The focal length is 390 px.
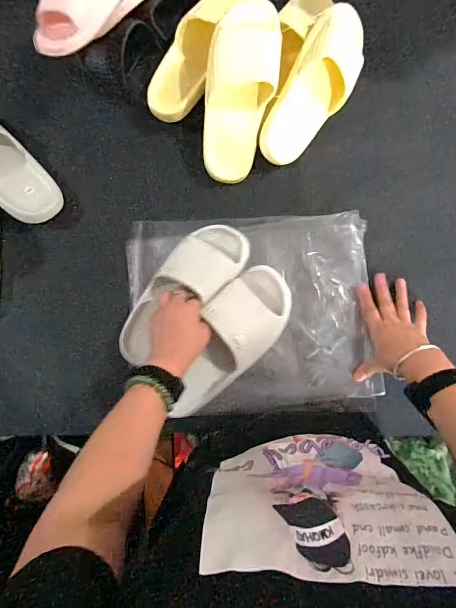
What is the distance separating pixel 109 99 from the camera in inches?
25.71

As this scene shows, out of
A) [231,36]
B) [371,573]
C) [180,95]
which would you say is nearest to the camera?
[371,573]

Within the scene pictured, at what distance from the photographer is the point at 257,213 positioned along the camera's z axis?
690mm

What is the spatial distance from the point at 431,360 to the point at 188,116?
52.3cm

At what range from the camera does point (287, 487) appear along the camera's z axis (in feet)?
0.94

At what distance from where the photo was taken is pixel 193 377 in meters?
0.59

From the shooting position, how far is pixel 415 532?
0.24 m

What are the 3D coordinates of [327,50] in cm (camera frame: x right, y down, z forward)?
(14.9, -38.0, 58.4)

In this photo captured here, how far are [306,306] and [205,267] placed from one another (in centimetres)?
17.6

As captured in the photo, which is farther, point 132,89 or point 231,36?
point 132,89

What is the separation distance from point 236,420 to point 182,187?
39.3cm

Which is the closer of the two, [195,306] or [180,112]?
[195,306]

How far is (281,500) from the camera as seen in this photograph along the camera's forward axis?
0.880 ft

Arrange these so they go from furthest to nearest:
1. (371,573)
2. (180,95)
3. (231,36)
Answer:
1. (180,95)
2. (231,36)
3. (371,573)

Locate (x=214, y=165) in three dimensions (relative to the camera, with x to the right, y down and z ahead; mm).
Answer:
(-22, -228, 641)

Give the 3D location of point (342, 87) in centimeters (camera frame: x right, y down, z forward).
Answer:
(17.7, -33.6, 60.3)

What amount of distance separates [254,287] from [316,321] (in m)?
0.12

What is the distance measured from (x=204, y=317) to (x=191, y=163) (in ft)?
0.90

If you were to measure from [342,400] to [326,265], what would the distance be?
0.710ft

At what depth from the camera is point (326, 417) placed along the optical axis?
619 millimetres

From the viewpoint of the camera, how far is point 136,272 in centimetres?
66.1

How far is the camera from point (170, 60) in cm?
63.2

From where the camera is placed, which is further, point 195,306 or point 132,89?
point 132,89
